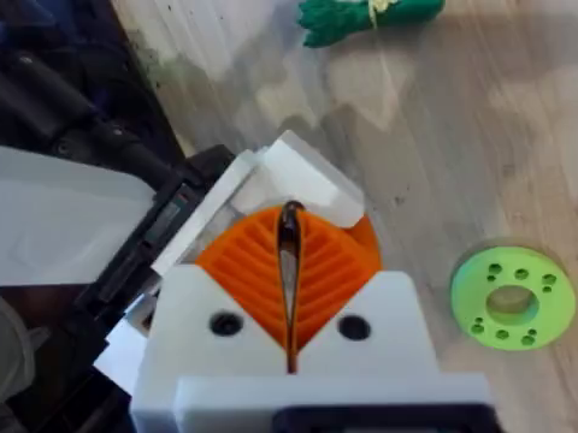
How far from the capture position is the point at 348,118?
1.196ft

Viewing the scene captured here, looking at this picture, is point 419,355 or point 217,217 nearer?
point 419,355

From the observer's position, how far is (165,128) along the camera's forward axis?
404 mm

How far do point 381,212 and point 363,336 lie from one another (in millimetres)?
272

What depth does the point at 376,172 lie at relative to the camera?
0.373 m

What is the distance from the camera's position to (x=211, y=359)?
109 millimetres

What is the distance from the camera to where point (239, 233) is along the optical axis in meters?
0.161

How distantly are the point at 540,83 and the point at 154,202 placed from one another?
28.6cm

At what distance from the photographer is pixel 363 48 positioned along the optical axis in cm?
34.5

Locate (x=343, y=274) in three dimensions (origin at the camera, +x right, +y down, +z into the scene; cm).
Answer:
(1.8, 1.9, 14.3)

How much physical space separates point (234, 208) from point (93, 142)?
0.080 m

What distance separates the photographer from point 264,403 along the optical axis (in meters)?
0.091

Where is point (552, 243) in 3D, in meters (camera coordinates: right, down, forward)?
(0.208, 0.021, 0.354)

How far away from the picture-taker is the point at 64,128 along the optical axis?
0.692 feet

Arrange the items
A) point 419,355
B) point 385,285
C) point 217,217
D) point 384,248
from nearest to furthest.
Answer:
point 419,355 < point 385,285 < point 217,217 < point 384,248

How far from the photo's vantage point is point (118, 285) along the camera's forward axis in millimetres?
223

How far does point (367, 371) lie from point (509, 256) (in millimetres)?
289

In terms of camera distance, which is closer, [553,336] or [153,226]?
[153,226]

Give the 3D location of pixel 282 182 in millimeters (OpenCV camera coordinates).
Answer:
(-3, -16, 198)

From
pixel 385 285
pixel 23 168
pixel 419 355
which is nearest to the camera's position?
pixel 419 355

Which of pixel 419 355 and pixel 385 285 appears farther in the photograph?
pixel 385 285

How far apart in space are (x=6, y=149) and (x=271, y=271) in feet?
0.342

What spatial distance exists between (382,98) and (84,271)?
257 mm
